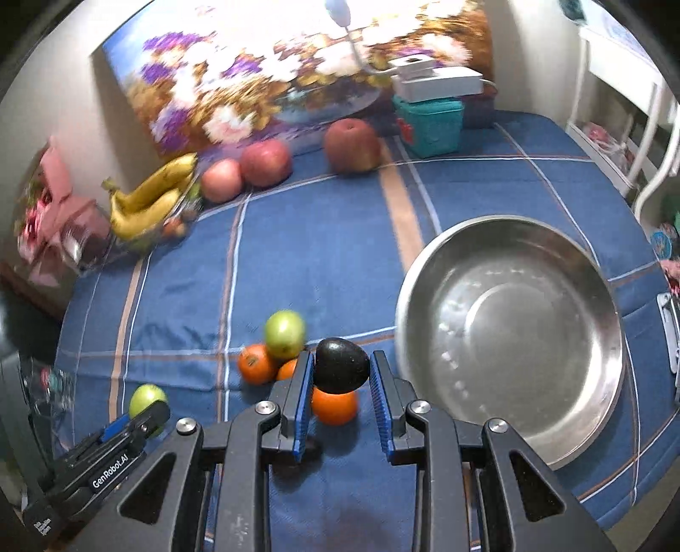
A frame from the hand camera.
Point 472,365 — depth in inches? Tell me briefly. Close to 7.5 in.
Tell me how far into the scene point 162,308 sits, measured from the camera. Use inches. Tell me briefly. About 11.5 in.
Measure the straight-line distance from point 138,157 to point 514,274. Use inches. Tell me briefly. Straight line: 25.3 in.
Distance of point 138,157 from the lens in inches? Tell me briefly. The camera is 14.0 in from point 138,157.
